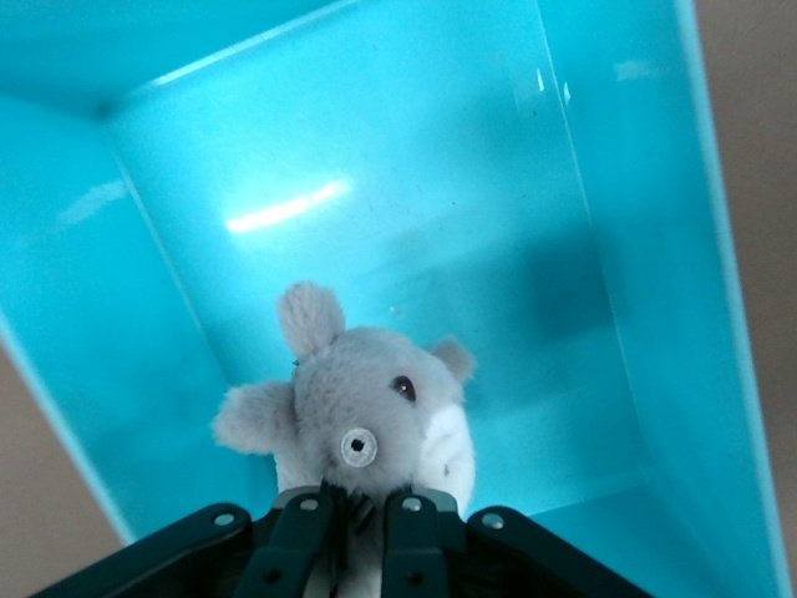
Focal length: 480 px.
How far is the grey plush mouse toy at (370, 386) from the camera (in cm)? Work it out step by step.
Physical size ≈ 4.9 cm
Opposite edges: (332, 484), (393, 331)
Apparent size = √((393 - 332)² + (484 - 331)²) = 165 px
Depth = focal length × physical size / apparent size = 480 × 4.9 / 165 = 14.3 cm
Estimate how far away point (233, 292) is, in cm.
26.1
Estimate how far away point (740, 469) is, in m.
0.185
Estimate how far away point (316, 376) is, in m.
0.139
